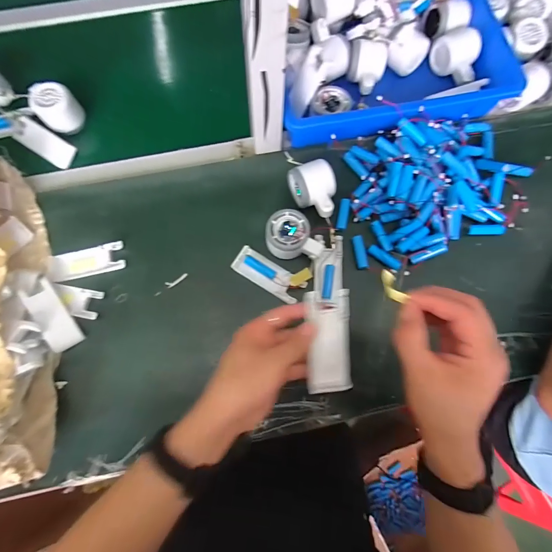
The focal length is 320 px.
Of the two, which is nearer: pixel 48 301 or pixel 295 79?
pixel 48 301

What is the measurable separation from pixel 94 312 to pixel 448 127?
0.603 m

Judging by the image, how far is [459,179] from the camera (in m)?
0.478

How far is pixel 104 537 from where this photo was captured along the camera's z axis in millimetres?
268

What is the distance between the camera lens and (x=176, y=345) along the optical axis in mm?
463

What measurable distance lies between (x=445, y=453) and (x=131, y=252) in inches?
17.63

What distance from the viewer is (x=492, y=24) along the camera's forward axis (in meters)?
0.503

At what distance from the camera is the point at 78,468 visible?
0.403 meters

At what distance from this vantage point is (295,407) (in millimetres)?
416

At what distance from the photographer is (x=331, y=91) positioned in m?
0.475

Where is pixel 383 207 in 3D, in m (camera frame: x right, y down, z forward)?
(0.158, -0.101, 0.466)

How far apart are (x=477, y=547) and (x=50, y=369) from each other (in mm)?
519

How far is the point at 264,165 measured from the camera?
498mm

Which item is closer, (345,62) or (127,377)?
(127,377)

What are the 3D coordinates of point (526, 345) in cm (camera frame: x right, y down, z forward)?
(35.4, 9.7, 44.7)

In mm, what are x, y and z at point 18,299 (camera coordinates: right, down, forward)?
(-349, 31, 428)

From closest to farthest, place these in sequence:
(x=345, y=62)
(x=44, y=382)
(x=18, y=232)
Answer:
1. (x=44, y=382)
2. (x=18, y=232)
3. (x=345, y=62)

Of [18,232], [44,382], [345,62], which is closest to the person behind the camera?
[44,382]

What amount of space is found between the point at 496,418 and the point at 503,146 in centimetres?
50.0

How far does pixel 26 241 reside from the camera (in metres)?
0.466

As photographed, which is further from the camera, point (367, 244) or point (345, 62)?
point (345, 62)

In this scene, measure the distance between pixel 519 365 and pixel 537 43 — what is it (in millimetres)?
522

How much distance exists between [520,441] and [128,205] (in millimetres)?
767
